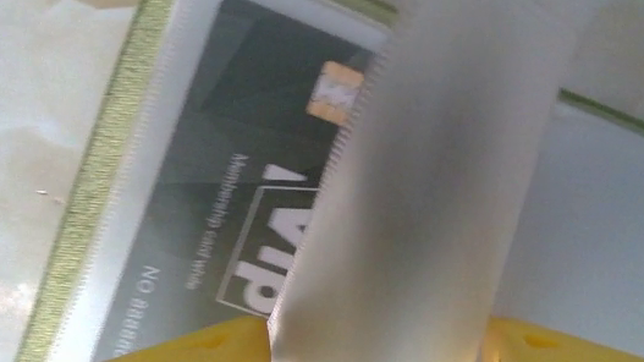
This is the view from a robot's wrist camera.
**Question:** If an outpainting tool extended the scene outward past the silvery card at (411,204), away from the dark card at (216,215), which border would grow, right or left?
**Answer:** Right

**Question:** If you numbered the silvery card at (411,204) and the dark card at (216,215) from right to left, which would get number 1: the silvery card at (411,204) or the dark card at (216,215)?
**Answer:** The silvery card

